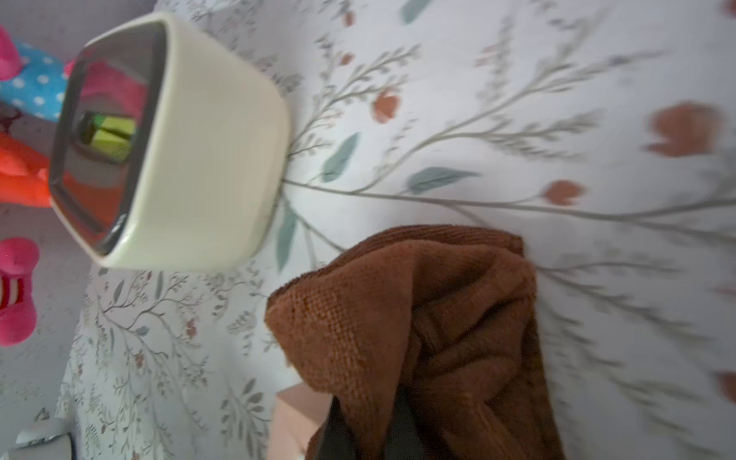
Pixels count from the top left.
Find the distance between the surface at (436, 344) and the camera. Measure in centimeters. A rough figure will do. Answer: 9
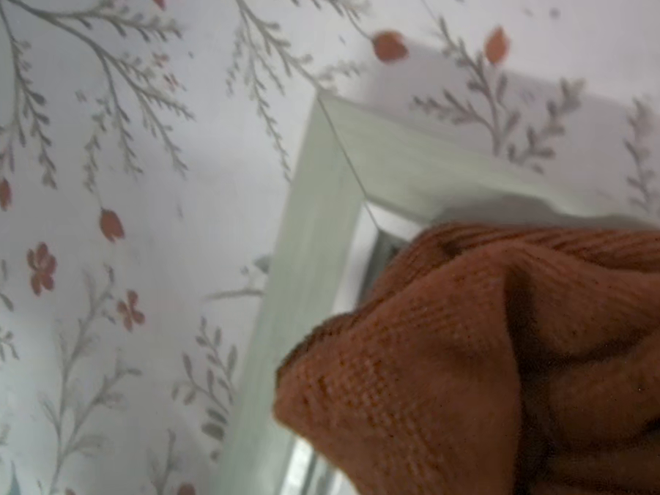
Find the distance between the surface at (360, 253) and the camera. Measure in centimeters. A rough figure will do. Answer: 13
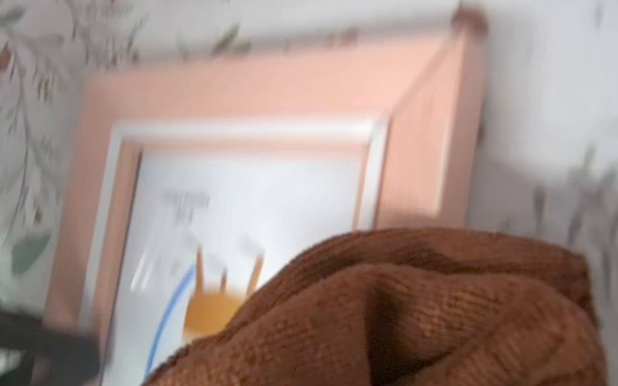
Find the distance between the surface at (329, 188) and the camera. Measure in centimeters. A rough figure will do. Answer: 14
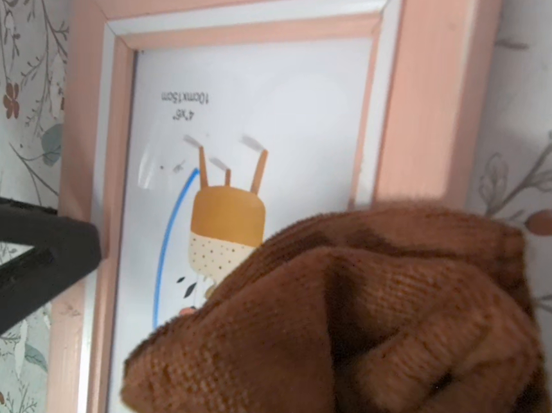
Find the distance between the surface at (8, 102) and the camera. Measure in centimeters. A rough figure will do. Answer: 24
